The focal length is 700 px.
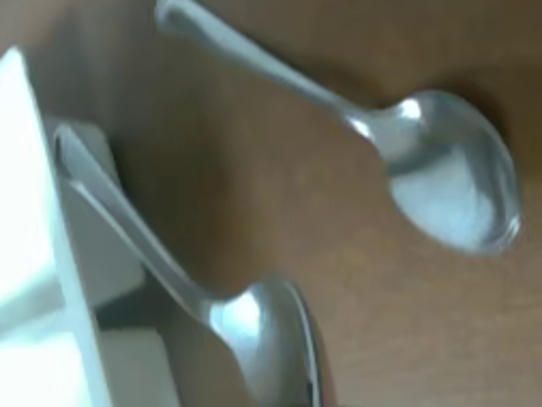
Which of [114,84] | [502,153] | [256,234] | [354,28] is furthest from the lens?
[114,84]

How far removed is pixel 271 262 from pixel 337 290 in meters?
0.035

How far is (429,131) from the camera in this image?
213mm

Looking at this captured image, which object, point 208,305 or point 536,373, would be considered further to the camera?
point 208,305

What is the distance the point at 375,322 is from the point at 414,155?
6.4 cm

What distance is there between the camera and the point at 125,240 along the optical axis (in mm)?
335

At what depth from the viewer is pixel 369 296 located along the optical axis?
0.245 metres

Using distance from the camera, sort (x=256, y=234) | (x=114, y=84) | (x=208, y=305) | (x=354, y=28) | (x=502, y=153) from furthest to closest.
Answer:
(x=114, y=84) > (x=208, y=305) > (x=256, y=234) > (x=354, y=28) > (x=502, y=153)

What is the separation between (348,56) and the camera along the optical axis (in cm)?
24.0

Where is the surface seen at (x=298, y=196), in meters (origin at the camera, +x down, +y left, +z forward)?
(-0.003, -0.011, 0.265)

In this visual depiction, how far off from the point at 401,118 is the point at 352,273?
6.0 cm

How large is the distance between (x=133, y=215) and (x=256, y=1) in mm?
124

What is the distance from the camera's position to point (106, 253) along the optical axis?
1.063 ft

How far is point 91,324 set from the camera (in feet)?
0.951

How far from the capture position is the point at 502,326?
8.22 inches

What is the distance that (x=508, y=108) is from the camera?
19.8cm

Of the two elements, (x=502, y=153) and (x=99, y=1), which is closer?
(x=502, y=153)

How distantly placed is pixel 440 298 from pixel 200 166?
12.7 cm

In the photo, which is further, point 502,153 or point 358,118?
point 358,118

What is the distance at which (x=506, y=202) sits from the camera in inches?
7.85

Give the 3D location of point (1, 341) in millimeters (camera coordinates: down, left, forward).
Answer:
(73, 142, 381)

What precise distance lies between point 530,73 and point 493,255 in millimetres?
55

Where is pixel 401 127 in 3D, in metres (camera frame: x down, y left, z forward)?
(-0.025, -0.043, 0.222)
